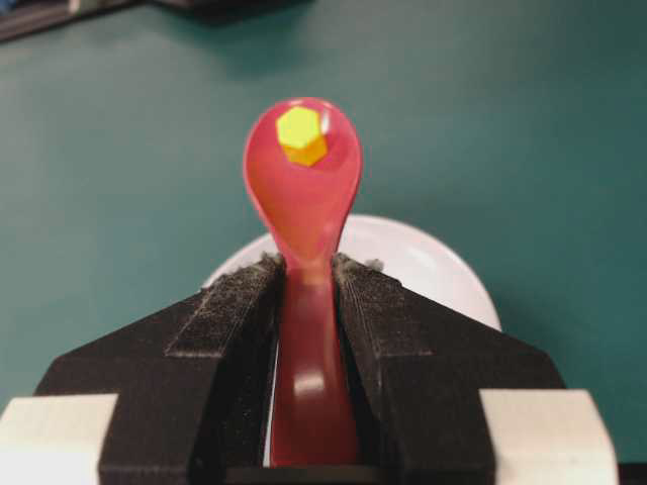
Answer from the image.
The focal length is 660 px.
How far apart, point to point, are the teal worktop at (526,131) and the white bowl at (425,262)? Measure in meters. Round it.
Answer: 0.17 m
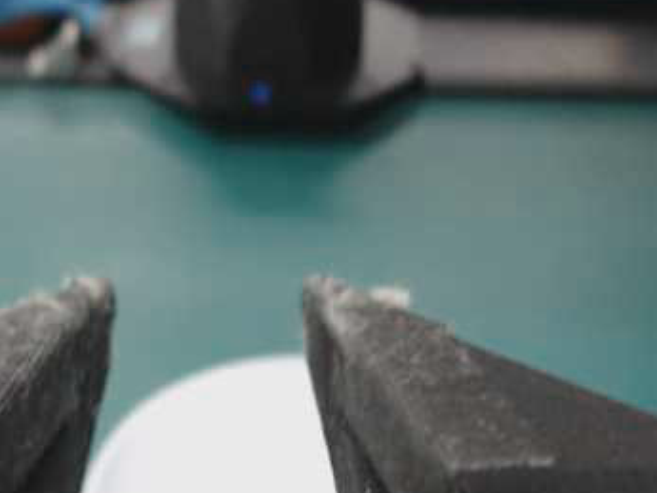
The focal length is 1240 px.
How far apart, point to point, are the surface at (425,2) and the surface at (404,223)? Measure in meters. Round it.
Answer: 0.32 m
